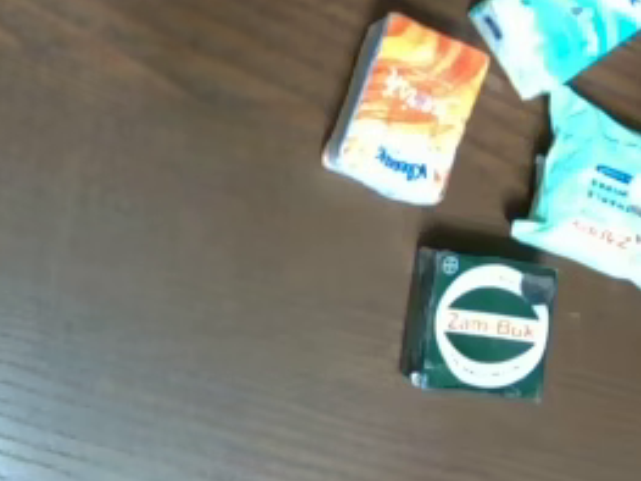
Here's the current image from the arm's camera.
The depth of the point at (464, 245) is 38.9 centimetres.
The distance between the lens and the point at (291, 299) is 36.8 centimetres.
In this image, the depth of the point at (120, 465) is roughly 35.2 centimetres.
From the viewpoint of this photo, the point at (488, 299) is 36.6 centimetres away.
